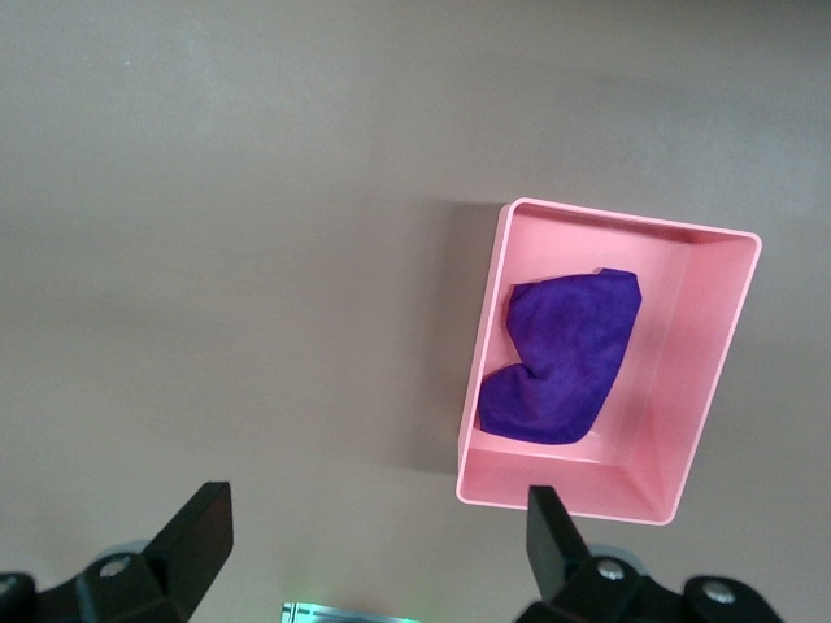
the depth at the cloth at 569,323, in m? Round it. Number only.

0.56

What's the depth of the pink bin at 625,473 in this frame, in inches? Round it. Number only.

25

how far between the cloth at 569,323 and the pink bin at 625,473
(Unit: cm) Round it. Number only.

22

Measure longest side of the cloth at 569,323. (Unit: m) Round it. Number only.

0.21

